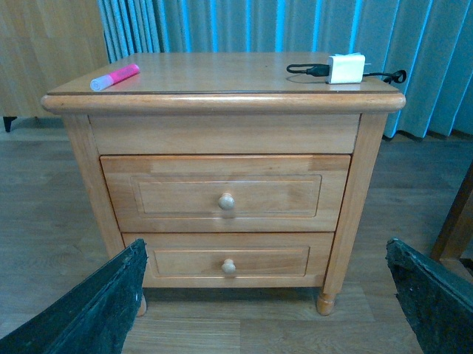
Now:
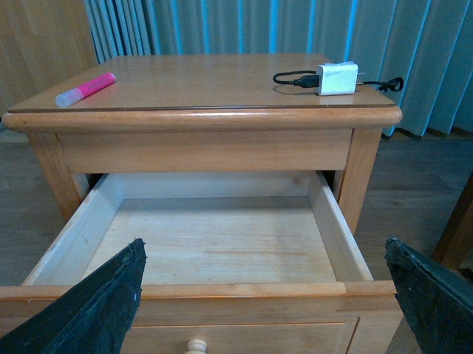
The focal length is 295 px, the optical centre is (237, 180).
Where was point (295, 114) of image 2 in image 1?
[308, 99]
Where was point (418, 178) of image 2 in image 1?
[420, 178]
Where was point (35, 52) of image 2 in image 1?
[48, 53]
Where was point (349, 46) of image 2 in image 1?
[352, 47]
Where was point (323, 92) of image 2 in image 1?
[332, 81]
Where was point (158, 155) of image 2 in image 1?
[181, 137]
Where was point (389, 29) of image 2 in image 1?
[391, 33]
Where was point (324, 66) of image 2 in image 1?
[334, 57]
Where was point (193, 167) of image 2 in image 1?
[212, 149]
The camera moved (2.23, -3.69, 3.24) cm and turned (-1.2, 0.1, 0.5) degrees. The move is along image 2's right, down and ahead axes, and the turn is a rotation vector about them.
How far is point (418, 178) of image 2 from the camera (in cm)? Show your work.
Same point in image 1: (420, 178)
Lens distortion: small
With the camera's turn undone = (420, 178) rotated by (1.2, -0.1, -0.5) degrees = (419, 170)
Shift in y = 170 - 178 = -8 px, too small to triangulate
Estimated depth ≈ 127.4 cm
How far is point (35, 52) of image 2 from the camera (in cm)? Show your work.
Same point in image 1: (48, 53)
Lens distortion: small
With the camera's turn undone = (48, 53) rotated by (1.2, -0.1, -0.5) degrees = (44, 47)
Shift in x = 44 - 35 = 9 px, too small to triangulate
Estimated depth ≈ 129.8 cm
